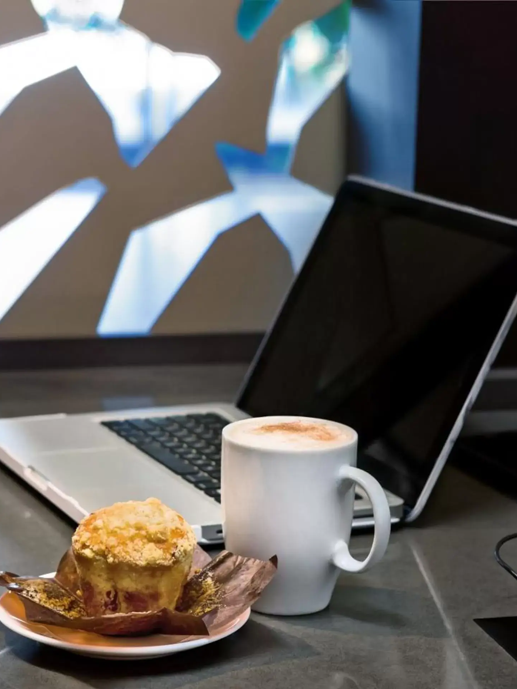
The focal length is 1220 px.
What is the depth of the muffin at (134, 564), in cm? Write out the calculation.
Endpoints: (70, 549), (195, 548)
Actual span: about 7.2 cm
Span in the image = sqrt((195 - 70)^2 + (549 - 548)^2) = 125 px
Depth = focal length * actual span / span in the image = 1220 * 7.2 / 125 = 70.3 cm
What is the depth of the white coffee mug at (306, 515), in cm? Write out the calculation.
Endpoints: (302, 416), (302, 615)
Actual span: about 12.2 cm
Span in the image = 615 - 416 = 199 px
Depth = focal length * actual span / span in the image = 1220 * 12.2 / 199 = 74.8 cm
